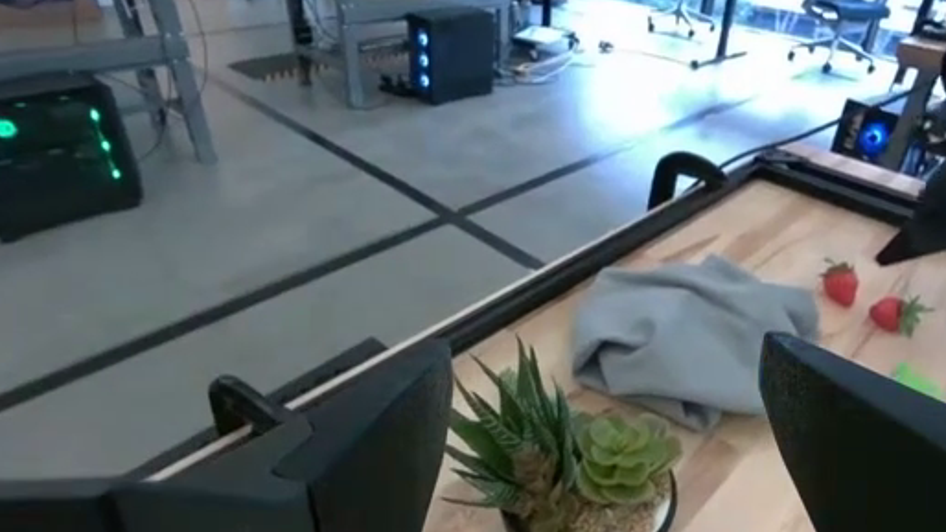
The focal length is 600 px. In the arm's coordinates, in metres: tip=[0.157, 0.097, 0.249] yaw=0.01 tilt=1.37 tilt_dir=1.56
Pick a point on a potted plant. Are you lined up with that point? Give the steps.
Potted plant: pixel (571, 462)
Where the gripper would land if lowered vertically: below the picture
Error right in the picture ≈ 0.019 m
Error up in the picture ≈ 0.133 m
Picture right, in the arm's axes = (cos(yaw), sin(yaw)) = (cos(0.01), sin(0.01)) = (1.000, 0.010)
Picture up, in the arm's axes = (-sin(yaw), cos(yaw)) = (-0.010, 1.000)
Move = error right × picture right + error up × picture up = 0.019 × (1.000, 0.010) + 0.133 × (-0.010, 1.000) = (0.018, 0.133) m
New position = tip + move = (0.157, 0.097) + (0.018, 0.133) = (0.175, 0.230) m
Length of the move = √(0.018² + 0.133²) = 0.134 m
Lined up (within 0.02 m)? 0.134 ≥ 0.02, so no
